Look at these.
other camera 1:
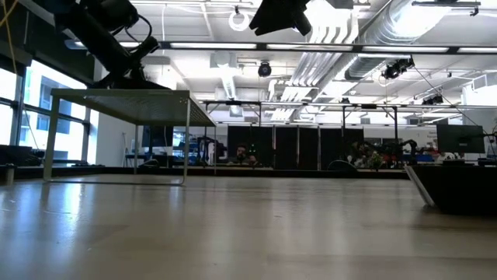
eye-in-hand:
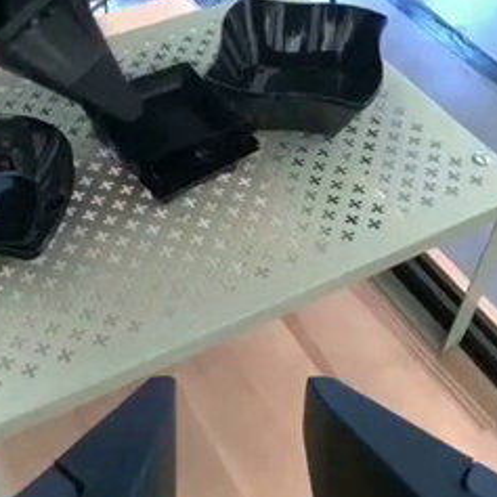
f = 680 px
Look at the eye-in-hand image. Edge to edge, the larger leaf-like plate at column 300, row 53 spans 89 mm.
